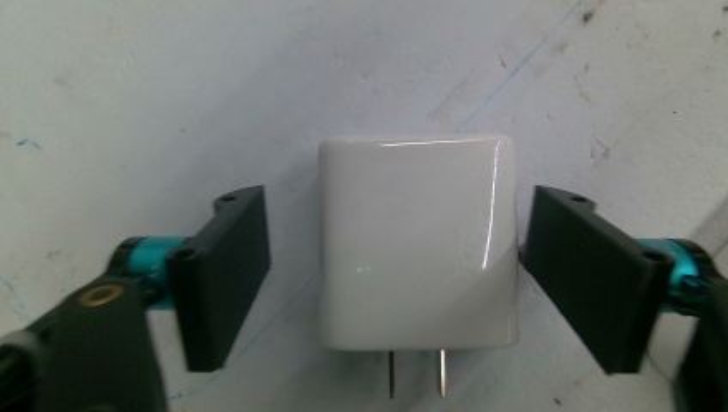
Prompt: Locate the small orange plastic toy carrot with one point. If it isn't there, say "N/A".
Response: N/A

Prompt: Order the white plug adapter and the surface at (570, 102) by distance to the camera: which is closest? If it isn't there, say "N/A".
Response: The white plug adapter.

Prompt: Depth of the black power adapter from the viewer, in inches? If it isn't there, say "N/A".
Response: N/A

